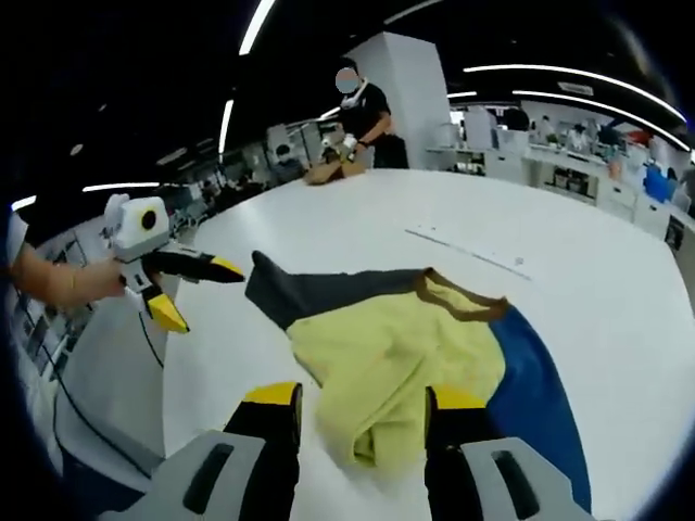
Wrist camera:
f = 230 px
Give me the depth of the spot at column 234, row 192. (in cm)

Approximately 326.0 cm

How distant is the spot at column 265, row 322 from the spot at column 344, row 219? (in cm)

Approximately 39.0 cm

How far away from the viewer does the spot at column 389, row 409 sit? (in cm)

Approximately 13.6 cm

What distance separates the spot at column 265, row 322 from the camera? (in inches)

Approximately 13.2 in

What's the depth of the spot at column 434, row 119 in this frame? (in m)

Approximately 2.409 m

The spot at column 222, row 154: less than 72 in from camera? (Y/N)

N

